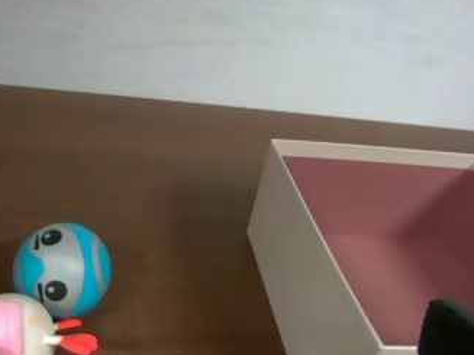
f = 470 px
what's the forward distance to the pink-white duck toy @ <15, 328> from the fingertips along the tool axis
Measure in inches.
4.0 inches along the approach axis.

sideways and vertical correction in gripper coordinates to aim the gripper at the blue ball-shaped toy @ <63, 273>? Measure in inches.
You'd move 3.1 inches left and 4.1 inches down.

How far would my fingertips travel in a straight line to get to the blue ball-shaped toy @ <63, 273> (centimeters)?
approx 19.3 centimeters

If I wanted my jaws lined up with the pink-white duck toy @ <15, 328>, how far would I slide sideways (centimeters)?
Best guess: 9.2 centimeters left.

